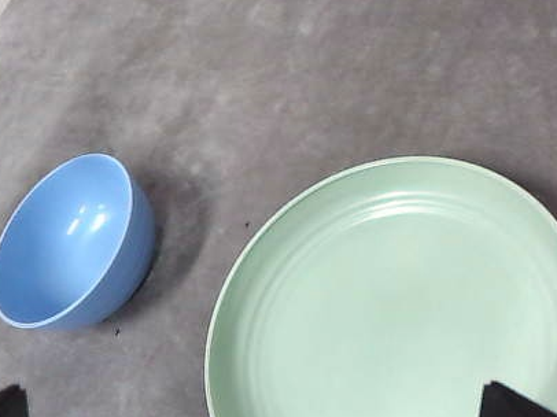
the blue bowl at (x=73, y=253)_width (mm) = 131
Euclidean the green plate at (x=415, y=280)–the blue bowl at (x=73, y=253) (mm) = 282
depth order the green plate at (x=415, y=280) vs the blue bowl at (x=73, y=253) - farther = blue bowl
